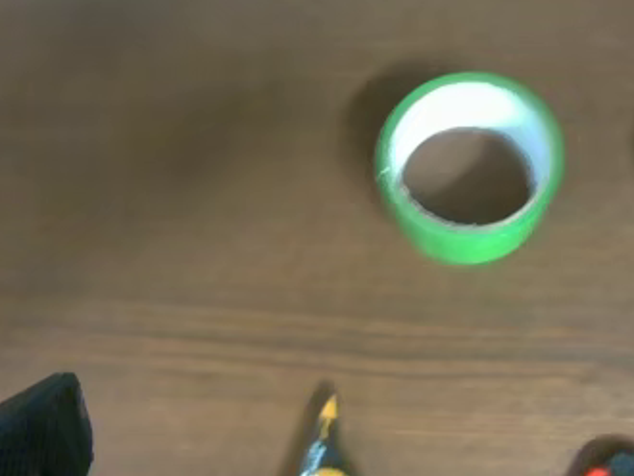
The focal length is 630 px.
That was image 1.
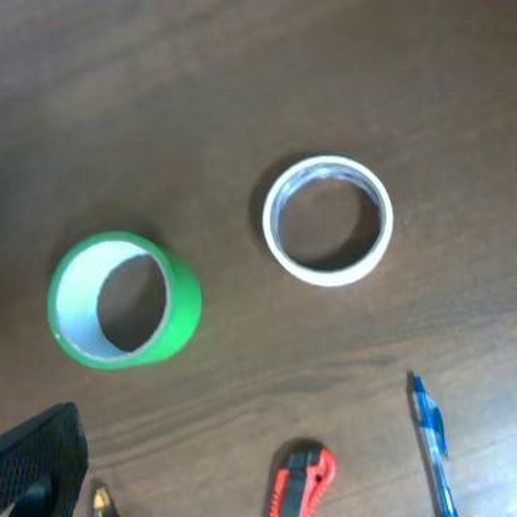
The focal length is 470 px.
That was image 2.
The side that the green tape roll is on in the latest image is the left.
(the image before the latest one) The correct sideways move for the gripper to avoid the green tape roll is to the left.
